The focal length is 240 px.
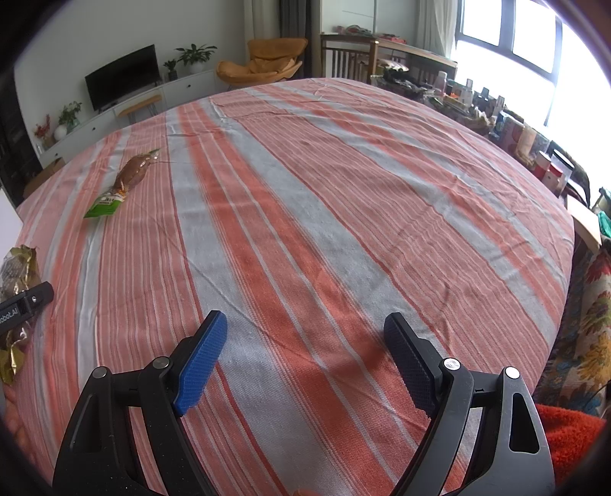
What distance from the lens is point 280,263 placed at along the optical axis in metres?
0.146

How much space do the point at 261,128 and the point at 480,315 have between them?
317 mm

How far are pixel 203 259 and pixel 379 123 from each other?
31.1 centimetres

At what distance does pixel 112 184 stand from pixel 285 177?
0.783 feet

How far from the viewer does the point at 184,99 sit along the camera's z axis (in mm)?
1985

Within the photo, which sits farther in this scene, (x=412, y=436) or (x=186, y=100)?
(x=186, y=100)

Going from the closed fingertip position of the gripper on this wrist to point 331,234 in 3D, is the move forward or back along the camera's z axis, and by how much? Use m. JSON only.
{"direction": "forward", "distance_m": 0.033}

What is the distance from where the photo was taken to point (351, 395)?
0.097 meters

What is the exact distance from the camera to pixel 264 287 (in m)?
0.136

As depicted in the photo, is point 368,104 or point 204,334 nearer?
point 204,334

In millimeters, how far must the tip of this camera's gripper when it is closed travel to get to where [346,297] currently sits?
26

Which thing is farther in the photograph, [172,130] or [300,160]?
[172,130]

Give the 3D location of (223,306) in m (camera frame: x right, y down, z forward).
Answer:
(-0.046, 0.031, 0.128)

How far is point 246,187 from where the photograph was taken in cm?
19.7

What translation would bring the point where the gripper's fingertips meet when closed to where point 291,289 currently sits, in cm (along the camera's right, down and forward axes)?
(-0.8, -1.5, 0.6)

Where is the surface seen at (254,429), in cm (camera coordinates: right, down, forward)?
(-2.3, 8.3, 8.6)

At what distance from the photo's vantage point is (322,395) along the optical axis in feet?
0.320

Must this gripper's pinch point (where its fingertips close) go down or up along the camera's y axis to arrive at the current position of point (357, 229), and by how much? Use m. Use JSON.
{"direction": "up", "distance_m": 0.053}

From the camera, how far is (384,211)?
0.177m

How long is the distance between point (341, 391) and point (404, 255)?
0.097m

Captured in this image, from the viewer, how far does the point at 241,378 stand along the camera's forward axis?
0.336 ft

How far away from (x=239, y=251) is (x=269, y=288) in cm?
3.6

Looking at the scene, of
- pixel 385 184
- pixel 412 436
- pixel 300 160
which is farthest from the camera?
pixel 300 160

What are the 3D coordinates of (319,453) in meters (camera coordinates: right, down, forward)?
(0.008, 0.093, 0.078)

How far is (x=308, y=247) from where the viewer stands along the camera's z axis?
0.155 m

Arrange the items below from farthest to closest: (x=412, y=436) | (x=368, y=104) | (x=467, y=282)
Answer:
(x=368, y=104) → (x=467, y=282) → (x=412, y=436)

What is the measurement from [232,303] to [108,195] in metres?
0.199
